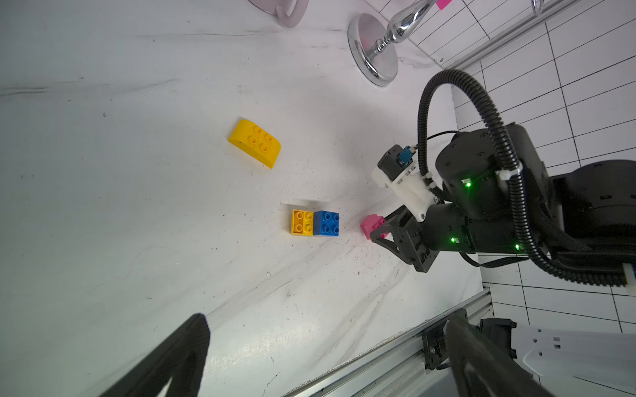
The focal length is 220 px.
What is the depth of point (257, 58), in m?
0.325
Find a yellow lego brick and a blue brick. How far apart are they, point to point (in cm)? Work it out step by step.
Yellow lego brick: pixel (248, 137), depth ≈ 27.9 cm
Blue brick: pixel (325, 219), depth ≈ 30.7 cm
Difference across the image ≈ 13.8 cm
Depth difference = 30.7 − 27.9 = 2.8 cm
Straight-line distance = √(difference across the image² + depth difference²) = √(13.8² + 2.8²) = 14.1 cm
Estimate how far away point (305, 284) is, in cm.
31.6
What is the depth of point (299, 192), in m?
0.335
